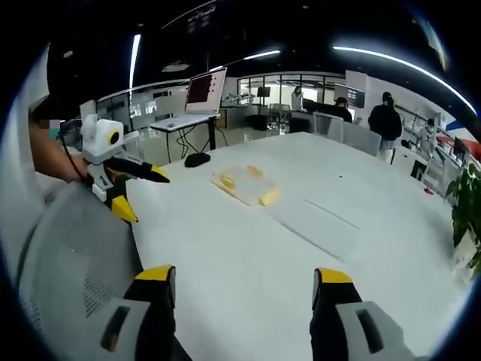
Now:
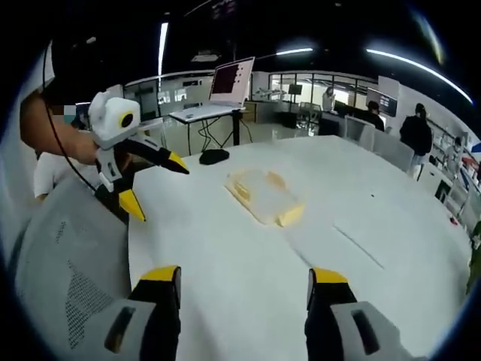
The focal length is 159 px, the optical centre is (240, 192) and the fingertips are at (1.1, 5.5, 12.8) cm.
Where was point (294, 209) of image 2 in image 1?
[271, 192]
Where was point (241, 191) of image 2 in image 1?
[227, 182]
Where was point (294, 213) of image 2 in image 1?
[273, 195]
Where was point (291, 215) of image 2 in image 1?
[270, 196]
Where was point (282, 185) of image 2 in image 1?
[260, 175]
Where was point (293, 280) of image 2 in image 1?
[278, 247]
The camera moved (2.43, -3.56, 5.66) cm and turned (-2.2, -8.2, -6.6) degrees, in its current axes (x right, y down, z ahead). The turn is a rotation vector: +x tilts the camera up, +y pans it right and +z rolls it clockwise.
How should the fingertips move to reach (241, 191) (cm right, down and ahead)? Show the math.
Same point in image 1: (227, 182)
Lens distortion: small
Corrected for the turn = (227, 182) rotated by (2.2, 8.2, 6.6) degrees = (251, 176)
Shift in y = 176 - 191 = -15 px
Pixels from centre = 176 - 192 = -16 px
Depth = (focal length · move down - pixels from centre · move ahead) / shift = (159 · (-3.56) - (-16) · 5.66) / (-15) = (-566.04 - (-90.56)) / (-15) = -475.48 / (-15) = 31.7 cm
Right of the camera = (x - centre x) · depth / focal length = (241 - 240) · 31.7 / 159 = 0.2 cm
Down from the camera = (y - centre y) · depth / focal length = (191 - 192) · 31.7 / 159 = -0.2 cm
Offset = (right, down, depth) - fingertips = (0.2, -0.2, 31.7) - (1.1, 5.5, 12.8) = (-0.9, -5.7, 18.9) cm
Between the fingers? no
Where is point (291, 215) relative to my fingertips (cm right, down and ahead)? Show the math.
Same point in image 1: (270, 196)
Lens distortion: small
Corrected for the turn = (270, 196) rotated by (2.2, 8.2, 6.6) degrees = (294, 195)
Shift in y = 195 - 215 = -20 px
Pixels from centre = 195 - 192 = 3 px
Depth = (focal length · move down - pixels from centre · move ahead) / shift = (159 · (-3.56) - 3 · 5.66) / (-20) = (-566.04 - 16.98) / (-20) = -583.02 / (-20) = 29.2 cm
Right of the camera ≈ 9.8 cm
Down from the camera ≈ 4.4 cm
Offset = (right, down, depth) - fingertips = (9.8, 4.4, 29.2) - (1.1, 5.5, 12.8) = (8.7, -1.1, 16.4) cm
Between the fingers? no
